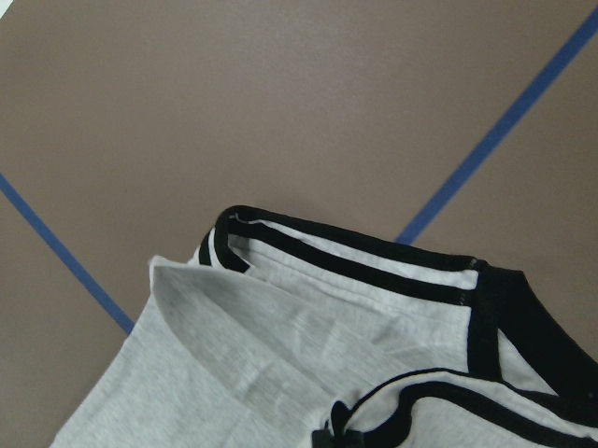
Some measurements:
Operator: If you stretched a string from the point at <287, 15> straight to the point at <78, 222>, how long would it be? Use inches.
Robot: The segment joining the point at <287, 15> and the point at <78, 222> has a length of 9.0 in.
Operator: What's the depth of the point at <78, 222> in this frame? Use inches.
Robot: Along the camera's viewing axis, the point at <78, 222> is 13.6 in out.
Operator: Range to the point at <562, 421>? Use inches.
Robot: Along the camera's viewing axis, the point at <562, 421> is 9.3 in out.
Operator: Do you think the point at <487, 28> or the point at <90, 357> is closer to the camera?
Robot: Of the point at <487, 28> and the point at <90, 357>, nearest the camera position is the point at <487, 28>.
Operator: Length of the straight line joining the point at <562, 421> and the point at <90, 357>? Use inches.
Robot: The real-world distance between the point at <562, 421> and the point at <90, 357> is approximately 12.6 in.
